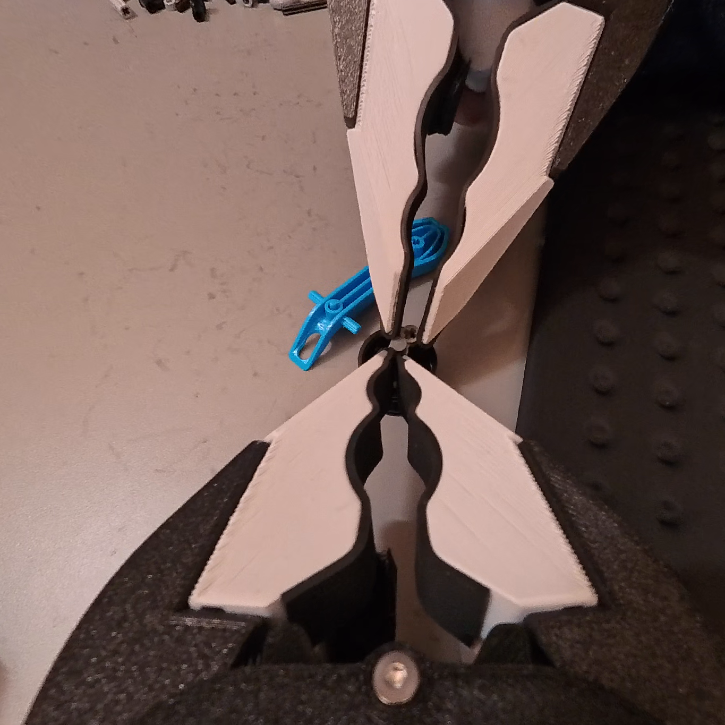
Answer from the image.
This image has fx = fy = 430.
The camera's distance to pixel (468, 35) is greater than its distance to pixel (715, 563) by 29 millimeters.
The camera's distance to pixel (583, 271) is greater than its distance to pixel (160, 714) by 131 millimeters.
The camera's distance to pixel (598, 343) is greater than its distance to pixel (402, 73) by 30 millimeters.
From pixel (583, 271) to pixel (715, 563) it is 118 millimeters.
Pixel (677, 575) is at a depth of 119 millimeters.
